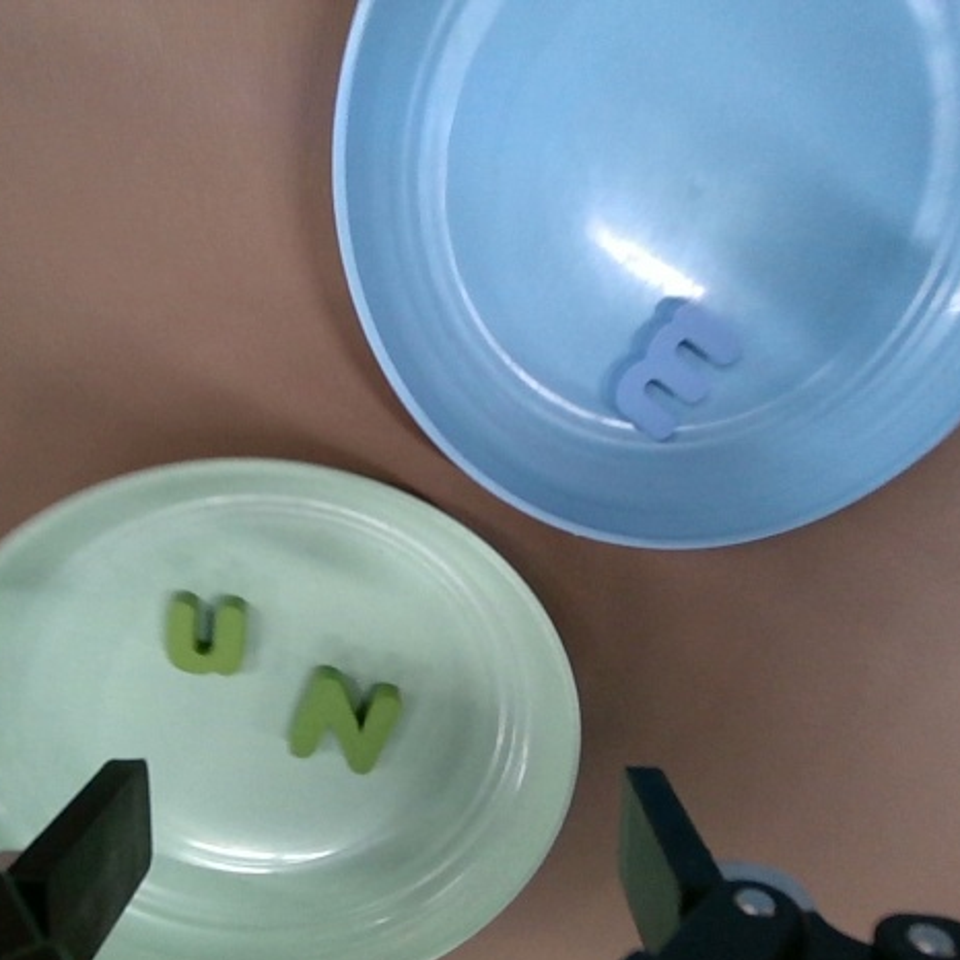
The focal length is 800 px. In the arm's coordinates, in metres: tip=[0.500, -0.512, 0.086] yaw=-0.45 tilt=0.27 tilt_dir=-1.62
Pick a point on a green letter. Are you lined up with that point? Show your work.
Green letter: at (328, 709)
Spot straight below the gripper: (372, 620)
Gap right in the image ≈ -0.014 m
Gap up in the image ≈ -0.026 m
Image right, in the arm's axes = (cos(yaw), sin(yaw)) = (cos(-0.45), sin(-0.45)) = (0.900, -0.435)
Image up, in the arm's axes = (-sin(yaw), cos(yaw)) = (0.435, 0.900)
Move = gap right × image right + gap up × image up = -0.014 × (0.900, -0.435) + (-0.026) × (0.435, 0.900) = (-0.024, -0.017) m
Goal = tip + move = (0.500, -0.512) + (-0.024, -0.017) = (0.476, -0.529) m
Distance to move = √((-0.024)² + (-0.017)²) = 0.029 m
Lined up (within 0.02 m)? 0.029 ≥ 0.02, so no
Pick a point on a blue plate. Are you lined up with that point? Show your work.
Blue plate: at (693, 262)
Spot straight below the gripper: (372, 620)
Gap right in the image ≈ 0.092 m
Gap up in the image ≈ 0.102 m
Image right, in the arm's axes = (cos(yaw), sin(yaw)) = (cos(-0.45), sin(-0.45)) = (0.900, -0.435)
Image up, in the arm's axes = (-sin(yaw), cos(yaw)) = (0.435, 0.900)
Move = gap right × image right + gap up × image up = 0.092 × (0.900, -0.435) + 0.102 × (0.435, 0.900) = (0.127, 0.052) m
Goal = tip + move = (0.500, -0.512) + (0.127, 0.052) = (0.627, -0.460) m
Distance to move = √(0.127² + 0.052²) = 0.137 m
Lined up (within 0.02 m)? 0.137 ≥ 0.02, so no
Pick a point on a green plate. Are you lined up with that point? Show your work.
Green plate: at (314, 874)
Spot straight below the gripper: (372, 620)
Gap right in the image ≈ -0.025 m
Gap up in the image ≈ -0.096 m
Image right, in the arm's axes = (cos(yaw), sin(yaw)) = (cos(-0.45), sin(-0.45)) = (0.900, -0.435)
Image up, in the arm's axes = (-sin(yaw), cos(yaw)) = (0.435, 0.900)
Move = gap right × image right + gap up × image up = -0.025 × (0.900, -0.435) + (-0.096) × (0.435, 0.900) = (-0.064, -0.076) m
Goal = tip + move = (0.500, -0.512) + (-0.064, -0.076) = (0.436, -0.588) m
Distance to move = √((-0.064)² + (-0.076)²) = 0.099 m
Lined up (within 0.02 m)? 0.099 ≥ 0.02, so no
